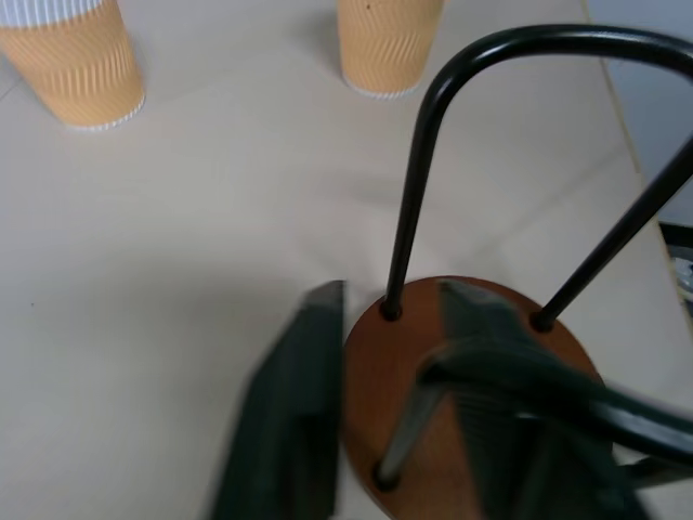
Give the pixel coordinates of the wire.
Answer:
[403,217]

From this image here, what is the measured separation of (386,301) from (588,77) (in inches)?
9.78

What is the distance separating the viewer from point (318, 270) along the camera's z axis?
0.675 ft

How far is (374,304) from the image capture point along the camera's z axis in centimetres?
18.8

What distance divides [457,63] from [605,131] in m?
0.233

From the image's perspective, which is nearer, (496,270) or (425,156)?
(425,156)

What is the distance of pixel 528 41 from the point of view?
8.4cm

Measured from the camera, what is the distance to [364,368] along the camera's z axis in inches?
6.79

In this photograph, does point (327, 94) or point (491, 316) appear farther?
point (327, 94)

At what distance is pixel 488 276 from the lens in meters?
0.205

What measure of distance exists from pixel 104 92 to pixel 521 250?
0.244 meters

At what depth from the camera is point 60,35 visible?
20.6cm

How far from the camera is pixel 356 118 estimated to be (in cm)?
26.6

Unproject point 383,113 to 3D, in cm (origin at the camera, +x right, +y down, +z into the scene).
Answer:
(2.4, -9.4, 26.9)

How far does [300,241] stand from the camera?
21.5cm

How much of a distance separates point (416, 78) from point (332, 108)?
2.33 inches

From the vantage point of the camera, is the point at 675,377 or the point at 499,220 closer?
the point at 675,377

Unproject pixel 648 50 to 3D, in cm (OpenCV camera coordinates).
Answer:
(6.0, -4.3, 8.4)
